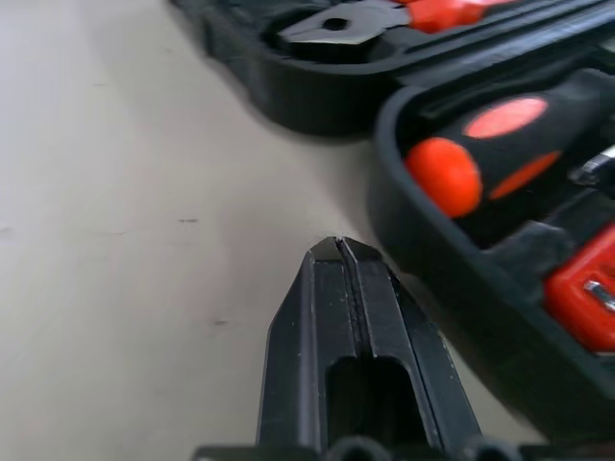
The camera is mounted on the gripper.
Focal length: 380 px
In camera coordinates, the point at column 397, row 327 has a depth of 6.3 centimeters.
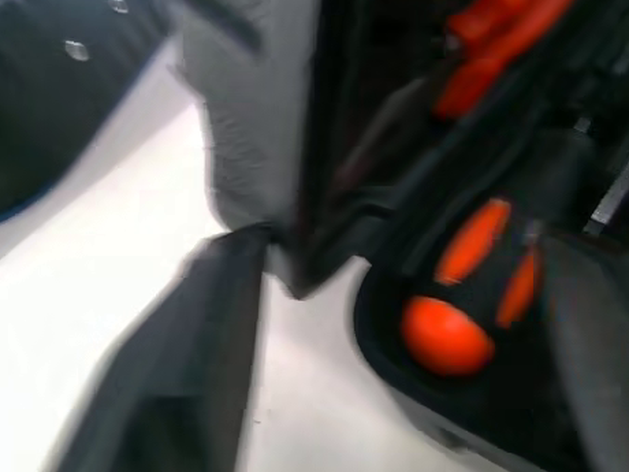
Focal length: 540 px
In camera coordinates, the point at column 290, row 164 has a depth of 9.0 centimeters.
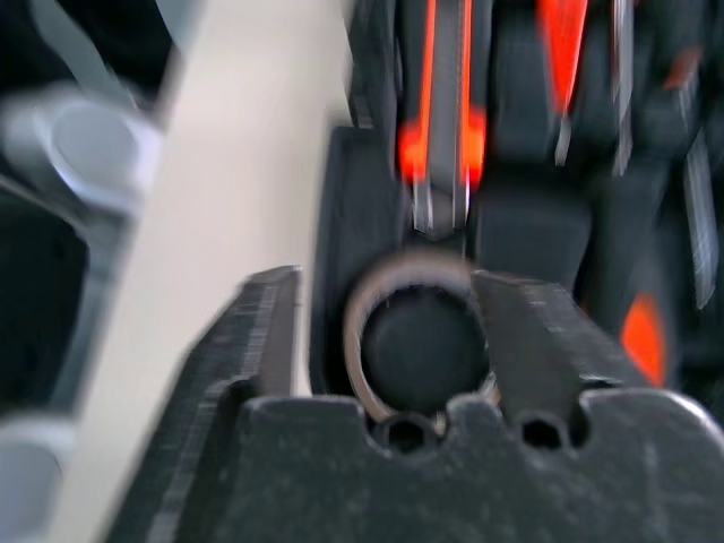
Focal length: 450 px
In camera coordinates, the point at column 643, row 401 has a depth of 6.1 centimeters.
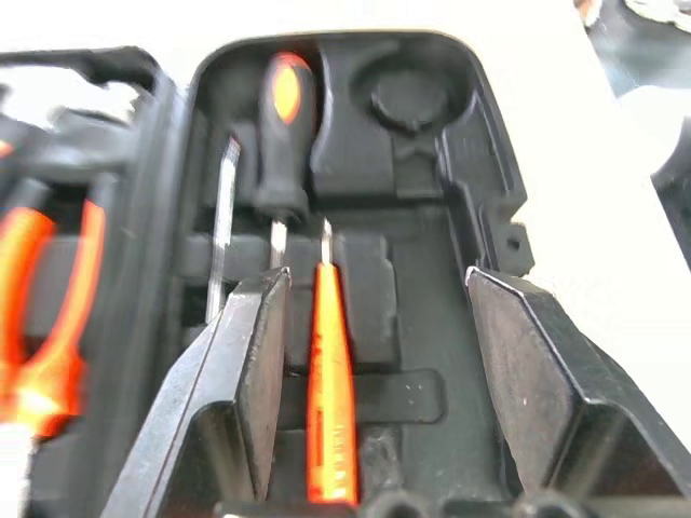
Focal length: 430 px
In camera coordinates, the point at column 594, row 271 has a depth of 19.5 centimeters.
